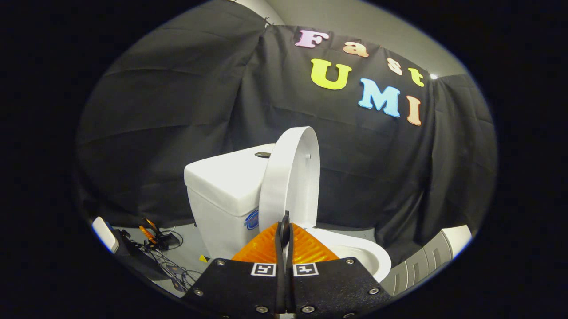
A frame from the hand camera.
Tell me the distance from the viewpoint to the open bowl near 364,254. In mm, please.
392
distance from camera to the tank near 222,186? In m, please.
0.157
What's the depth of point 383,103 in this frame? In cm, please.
94.0
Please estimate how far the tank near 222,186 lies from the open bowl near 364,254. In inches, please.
22.2
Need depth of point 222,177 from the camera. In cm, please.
17.5
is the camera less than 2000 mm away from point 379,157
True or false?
True
